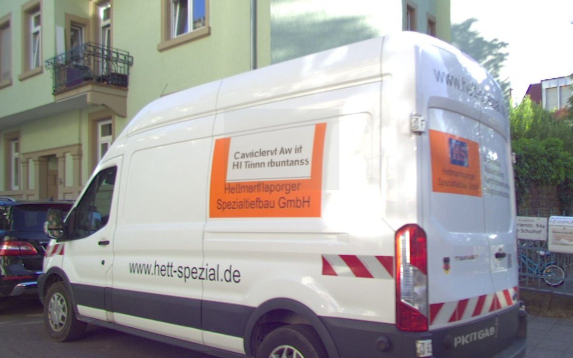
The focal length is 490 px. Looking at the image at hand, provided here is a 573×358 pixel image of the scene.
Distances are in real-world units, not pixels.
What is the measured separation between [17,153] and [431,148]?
64.3ft

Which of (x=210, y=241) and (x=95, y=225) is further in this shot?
(x=95, y=225)

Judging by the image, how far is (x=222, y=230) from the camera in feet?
13.1

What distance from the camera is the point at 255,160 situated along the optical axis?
386 cm

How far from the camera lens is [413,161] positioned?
2.96 metres

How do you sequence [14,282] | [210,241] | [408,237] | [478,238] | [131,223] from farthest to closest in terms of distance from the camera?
[14,282], [131,223], [210,241], [478,238], [408,237]

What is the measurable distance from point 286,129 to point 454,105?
122 centimetres

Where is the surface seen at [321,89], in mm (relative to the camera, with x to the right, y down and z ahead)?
(256, -619, 3542)

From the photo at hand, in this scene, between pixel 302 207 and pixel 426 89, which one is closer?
pixel 426 89

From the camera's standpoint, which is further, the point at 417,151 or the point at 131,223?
the point at 131,223

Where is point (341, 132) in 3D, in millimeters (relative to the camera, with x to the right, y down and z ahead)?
(380, -308, 3351)

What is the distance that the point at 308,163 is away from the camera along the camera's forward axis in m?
3.49

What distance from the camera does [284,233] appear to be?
140 inches

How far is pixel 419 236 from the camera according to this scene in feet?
9.58

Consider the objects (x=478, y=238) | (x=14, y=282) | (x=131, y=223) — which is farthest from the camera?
(x=14, y=282)

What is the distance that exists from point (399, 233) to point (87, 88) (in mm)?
11756

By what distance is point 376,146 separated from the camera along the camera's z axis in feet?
10.3

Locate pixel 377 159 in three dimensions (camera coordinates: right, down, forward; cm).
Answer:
(58, -12, 312)

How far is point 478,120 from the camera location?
11.8 feet

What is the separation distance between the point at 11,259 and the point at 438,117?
656 cm

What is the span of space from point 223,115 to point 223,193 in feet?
2.15

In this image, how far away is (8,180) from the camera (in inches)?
752

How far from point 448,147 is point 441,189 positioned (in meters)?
0.29
